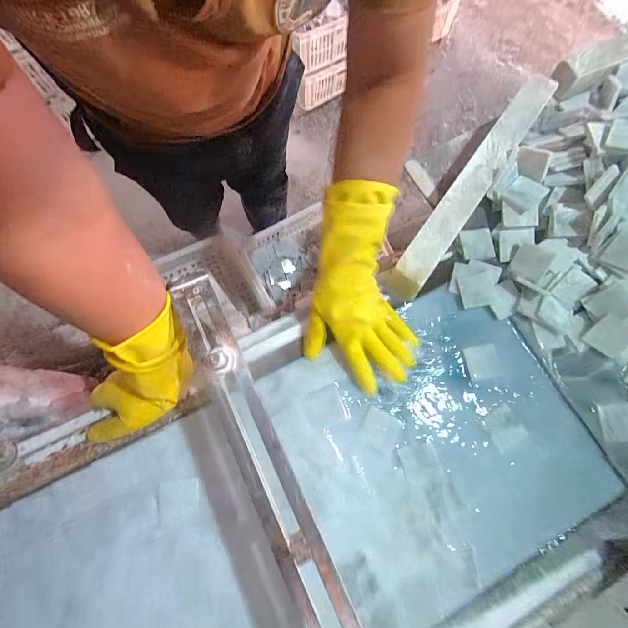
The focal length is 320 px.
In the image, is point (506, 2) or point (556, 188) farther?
point (506, 2)

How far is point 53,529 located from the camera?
0.399 meters

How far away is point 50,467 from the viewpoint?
0.422 m

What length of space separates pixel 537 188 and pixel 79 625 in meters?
0.840

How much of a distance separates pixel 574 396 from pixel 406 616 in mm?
373

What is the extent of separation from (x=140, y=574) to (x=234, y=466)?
0.160 m

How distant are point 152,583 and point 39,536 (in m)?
0.154

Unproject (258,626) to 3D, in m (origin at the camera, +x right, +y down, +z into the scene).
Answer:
(-0.064, 0.365, 0.372)

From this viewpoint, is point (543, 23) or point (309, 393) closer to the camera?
point (309, 393)

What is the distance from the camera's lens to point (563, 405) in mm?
473

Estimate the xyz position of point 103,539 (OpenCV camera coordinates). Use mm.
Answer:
(-263, 281, 400)

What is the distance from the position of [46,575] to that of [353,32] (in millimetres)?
704

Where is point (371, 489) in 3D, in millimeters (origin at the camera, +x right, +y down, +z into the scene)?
(76, 232, 422)

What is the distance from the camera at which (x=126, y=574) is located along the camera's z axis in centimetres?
38.7

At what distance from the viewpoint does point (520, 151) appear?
50.1 cm

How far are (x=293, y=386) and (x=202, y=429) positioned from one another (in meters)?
0.136

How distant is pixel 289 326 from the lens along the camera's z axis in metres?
0.500

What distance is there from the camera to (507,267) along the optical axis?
0.515 m

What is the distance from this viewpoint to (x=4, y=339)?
1.291 meters

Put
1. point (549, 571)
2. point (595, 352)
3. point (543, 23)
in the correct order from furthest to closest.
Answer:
point (543, 23), point (595, 352), point (549, 571)

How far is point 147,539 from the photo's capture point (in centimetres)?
39.9

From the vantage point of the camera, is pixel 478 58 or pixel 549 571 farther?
pixel 478 58

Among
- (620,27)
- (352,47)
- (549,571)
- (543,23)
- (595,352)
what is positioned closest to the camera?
(352,47)
